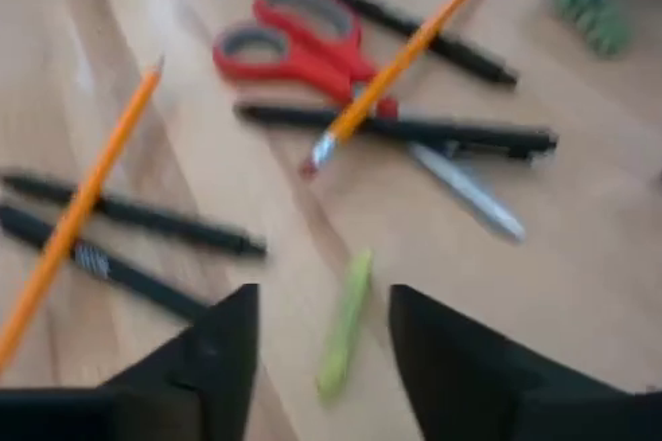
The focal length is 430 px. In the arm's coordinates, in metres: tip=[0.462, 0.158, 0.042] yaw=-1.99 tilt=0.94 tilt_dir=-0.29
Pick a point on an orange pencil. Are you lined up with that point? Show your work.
Orange pencil: pixel (69, 225)
Going straight down, the gripper lands at: (332, 336)
Offset right in the picture ≈ -0.104 m
Offset up in the picture ≈ 0.052 m
Picture right, in the arm's axes = (cos(yaw), sin(yaw)) = (cos(-1.99), sin(-1.99)) = (-0.407, -0.913)
Picture up, in the arm's axes = (-sin(yaw), cos(yaw)) = (0.913, -0.407)
Move = offset right * picture right + offset up * picture up = -0.104 * (-0.407, -0.913) + 0.052 * (0.913, -0.407) = (0.090, 0.074) m
Goal = tip + move = (0.462, 0.158) + (0.090, 0.074) = (0.552, 0.232) m
Distance to move = sqrt(0.090^2 + 0.074^2) = 0.117 m
Lined up (within 0.02 m)? 0.117 >= 0.02, so no
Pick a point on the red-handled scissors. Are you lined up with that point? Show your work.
Red-handled scissors: pixel (323, 62)
Going straight down, the gripper lands at: (332, 336)
Offset right in the picture ≈ 0.004 m
Offset up in the picture ≈ 0.144 m
Picture right, in the arm's axes = (cos(yaw), sin(yaw)) = (cos(-1.99), sin(-1.99)) = (-0.407, -0.913)
Picture up, in the arm's axes = (-sin(yaw), cos(yaw)) = (0.913, -0.407)
Move = offset right * picture right + offset up * picture up = 0.004 * (-0.407, -0.913) + 0.144 * (0.913, -0.407) = (0.130, -0.062) m
Goal = tip + move = (0.462, 0.158) + (0.130, -0.062) = (0.592, 0.096) m
Distance to move = sqrt(0.130^2 + (-0.062)^2) = 0.144 m
Lined up (within 0.02 m)? 0.144 >= 0.02, so no
